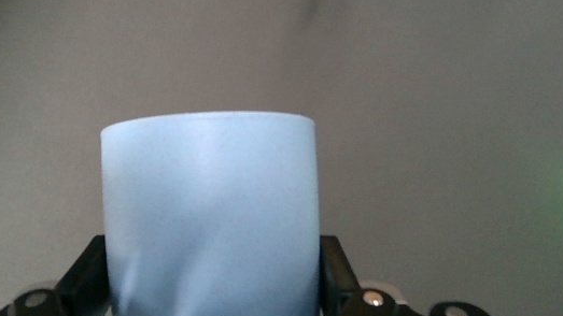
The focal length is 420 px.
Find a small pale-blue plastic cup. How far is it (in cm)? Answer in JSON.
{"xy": [212, 191], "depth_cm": 10.9}
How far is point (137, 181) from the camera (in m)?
0.115
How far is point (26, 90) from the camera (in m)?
0.534
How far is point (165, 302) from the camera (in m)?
0.112
